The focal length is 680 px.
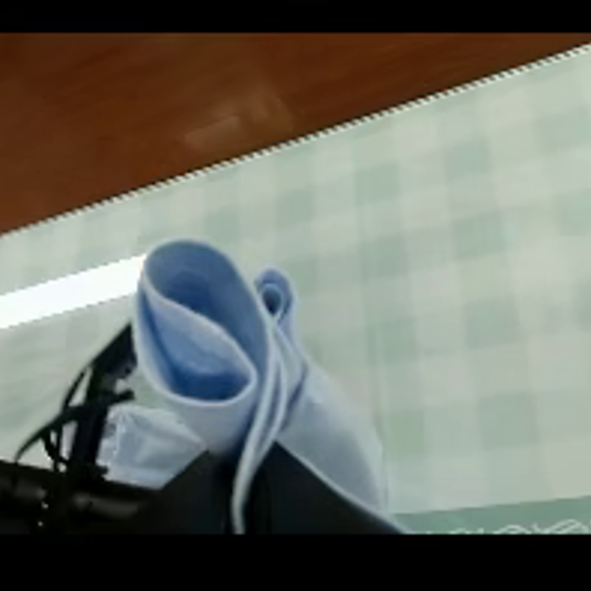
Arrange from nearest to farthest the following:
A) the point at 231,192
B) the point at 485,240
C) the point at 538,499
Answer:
1. the point at 538,499
2. the point at 485,240
3. the point at 231,192

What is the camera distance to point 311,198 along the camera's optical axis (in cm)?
65.2

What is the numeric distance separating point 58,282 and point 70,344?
0.287 ft

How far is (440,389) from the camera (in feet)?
1.703

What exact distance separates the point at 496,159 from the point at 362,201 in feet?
0.380

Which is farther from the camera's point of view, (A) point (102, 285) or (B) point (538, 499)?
(A) point (102, 285)

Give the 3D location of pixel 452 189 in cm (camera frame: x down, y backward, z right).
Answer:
(-8.9, -59.6, 13.2)

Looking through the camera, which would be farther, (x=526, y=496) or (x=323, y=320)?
(x=323, y=320)

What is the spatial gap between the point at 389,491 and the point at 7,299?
1.611 feet

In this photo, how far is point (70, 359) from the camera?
0.678 m

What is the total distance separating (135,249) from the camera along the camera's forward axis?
2.335 feet

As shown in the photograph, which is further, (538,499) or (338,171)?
(338,171)

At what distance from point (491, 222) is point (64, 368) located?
426 mm

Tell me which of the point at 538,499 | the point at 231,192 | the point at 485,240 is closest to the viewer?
the point at 538,499

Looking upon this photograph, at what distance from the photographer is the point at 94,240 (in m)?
0.743

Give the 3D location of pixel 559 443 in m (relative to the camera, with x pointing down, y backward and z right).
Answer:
(0.099, -0.472, 0.176)

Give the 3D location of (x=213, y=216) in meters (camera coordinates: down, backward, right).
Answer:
(-0.080, -0.690, -0.083)

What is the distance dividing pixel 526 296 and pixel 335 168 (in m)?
0.223

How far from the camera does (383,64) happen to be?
1.128 metres

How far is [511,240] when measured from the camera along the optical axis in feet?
1.812

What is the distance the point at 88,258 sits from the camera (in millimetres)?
734

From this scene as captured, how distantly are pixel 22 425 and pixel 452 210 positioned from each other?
45.6 cm

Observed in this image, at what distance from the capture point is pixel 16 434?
0.661 metres
